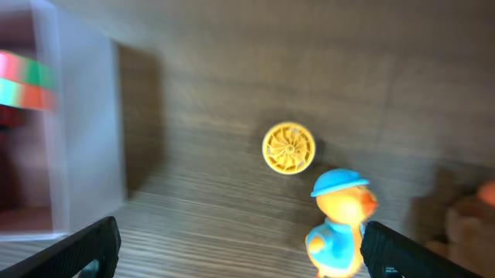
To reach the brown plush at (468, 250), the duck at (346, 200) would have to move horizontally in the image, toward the right.
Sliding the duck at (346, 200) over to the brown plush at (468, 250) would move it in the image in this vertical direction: down.
